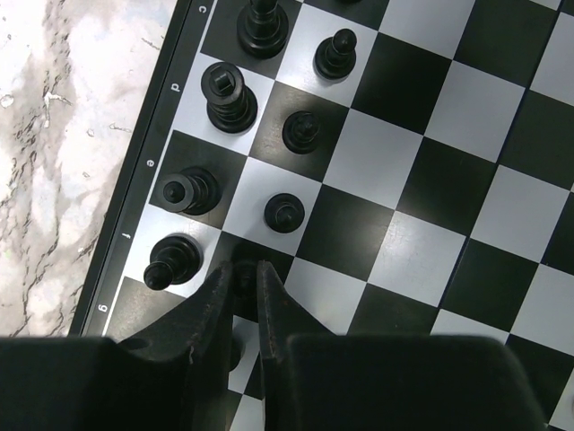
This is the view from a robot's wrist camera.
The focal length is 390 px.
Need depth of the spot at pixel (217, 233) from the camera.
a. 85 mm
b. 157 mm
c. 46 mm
b
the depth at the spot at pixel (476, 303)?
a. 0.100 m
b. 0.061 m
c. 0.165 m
c
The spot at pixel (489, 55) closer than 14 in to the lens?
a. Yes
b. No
a
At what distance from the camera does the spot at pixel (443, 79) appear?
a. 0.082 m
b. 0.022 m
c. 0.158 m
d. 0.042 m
c
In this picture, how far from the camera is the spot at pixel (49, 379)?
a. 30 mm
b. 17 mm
a
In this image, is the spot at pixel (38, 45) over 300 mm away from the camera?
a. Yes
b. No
b
